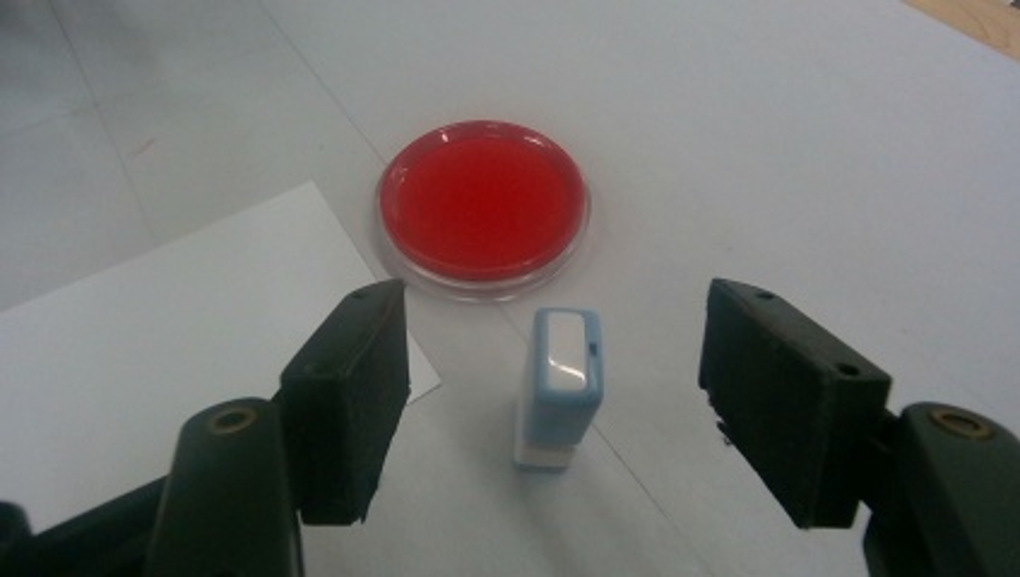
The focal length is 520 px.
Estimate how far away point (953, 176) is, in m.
0.222
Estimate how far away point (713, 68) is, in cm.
25.9
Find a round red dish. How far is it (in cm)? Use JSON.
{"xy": [482, 195], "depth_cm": 19.6}
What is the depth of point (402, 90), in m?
0.247
